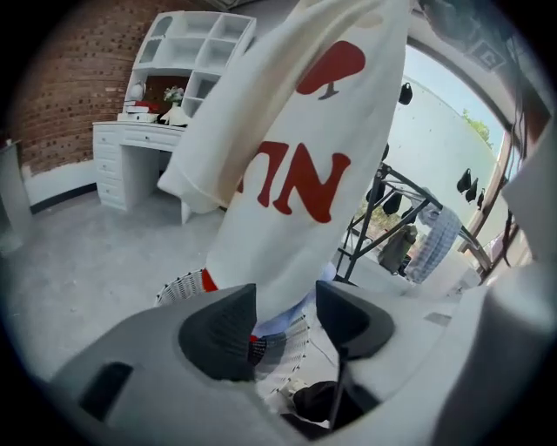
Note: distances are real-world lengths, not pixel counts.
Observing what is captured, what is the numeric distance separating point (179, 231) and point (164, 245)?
0.610 feet

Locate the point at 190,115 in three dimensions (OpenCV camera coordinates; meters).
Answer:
(-0.910, -1.012, 0.925)

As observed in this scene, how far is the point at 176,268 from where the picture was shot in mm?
656

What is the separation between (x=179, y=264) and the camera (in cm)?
69.1

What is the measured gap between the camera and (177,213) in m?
1.036

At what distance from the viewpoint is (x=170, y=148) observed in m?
0.648

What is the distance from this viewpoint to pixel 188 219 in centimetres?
105.3

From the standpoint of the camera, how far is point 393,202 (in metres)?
0.993

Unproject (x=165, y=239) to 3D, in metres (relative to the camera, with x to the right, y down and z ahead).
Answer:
(-0.866, 0.157, 0.775)

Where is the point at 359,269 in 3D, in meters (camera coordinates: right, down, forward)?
(0.653, 0.439, 1.003)

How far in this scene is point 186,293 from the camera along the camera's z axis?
0.349 meters

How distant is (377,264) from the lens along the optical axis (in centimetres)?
92.5

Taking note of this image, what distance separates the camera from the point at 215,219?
1.203 meters
